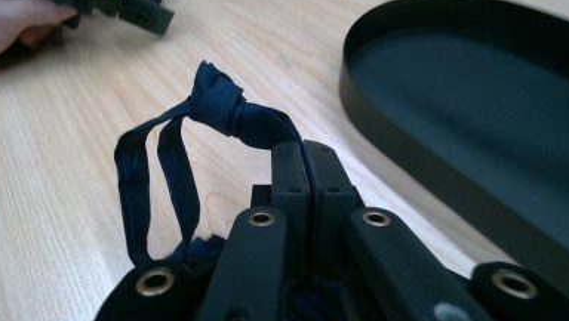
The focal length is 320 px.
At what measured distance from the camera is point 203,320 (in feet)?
0.15

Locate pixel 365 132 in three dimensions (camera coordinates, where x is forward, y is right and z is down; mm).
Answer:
(197, 49, -17)

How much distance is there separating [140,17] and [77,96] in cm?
8.0

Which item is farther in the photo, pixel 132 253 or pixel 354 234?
pixel 132 253

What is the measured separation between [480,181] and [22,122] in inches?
11.80

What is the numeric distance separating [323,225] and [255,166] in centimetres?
11.5

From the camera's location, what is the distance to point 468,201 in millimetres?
156

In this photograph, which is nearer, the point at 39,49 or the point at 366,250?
the point at 366,250

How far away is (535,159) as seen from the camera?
18.5cm

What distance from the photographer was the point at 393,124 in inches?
6.71

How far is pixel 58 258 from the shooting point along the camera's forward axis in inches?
6.37

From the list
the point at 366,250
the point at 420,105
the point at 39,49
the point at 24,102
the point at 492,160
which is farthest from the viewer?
the point at 39,49

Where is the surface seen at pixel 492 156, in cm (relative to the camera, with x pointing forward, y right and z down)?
(18.7, 11.9, -0.3)

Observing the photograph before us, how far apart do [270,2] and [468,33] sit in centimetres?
17.5

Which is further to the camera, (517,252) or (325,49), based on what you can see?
(325,49)

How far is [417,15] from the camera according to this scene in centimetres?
25.3

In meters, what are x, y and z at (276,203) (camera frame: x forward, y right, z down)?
(0.080, -0.002, 0.011)

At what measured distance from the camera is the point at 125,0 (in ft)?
0.79

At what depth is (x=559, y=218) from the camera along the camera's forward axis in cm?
16.3

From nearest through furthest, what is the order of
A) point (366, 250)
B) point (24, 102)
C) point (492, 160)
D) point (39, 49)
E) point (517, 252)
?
point (366, 250), point (517, 252), point (492, 160), point (24, 102), point (39, 49)

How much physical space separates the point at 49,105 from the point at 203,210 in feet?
0.52

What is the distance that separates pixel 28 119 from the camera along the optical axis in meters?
0.22

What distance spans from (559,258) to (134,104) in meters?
0.25
